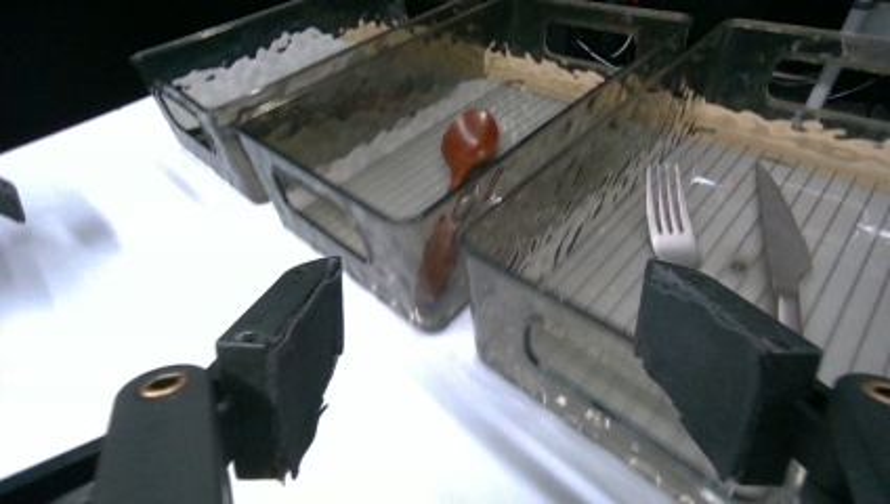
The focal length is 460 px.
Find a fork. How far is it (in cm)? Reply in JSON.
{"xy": [668, 215], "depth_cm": 26.8}
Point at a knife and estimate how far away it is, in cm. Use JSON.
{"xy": [783, 244], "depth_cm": 24.2}
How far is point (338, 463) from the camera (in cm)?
19.0
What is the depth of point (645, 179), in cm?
29.5
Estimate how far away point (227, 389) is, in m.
0.07
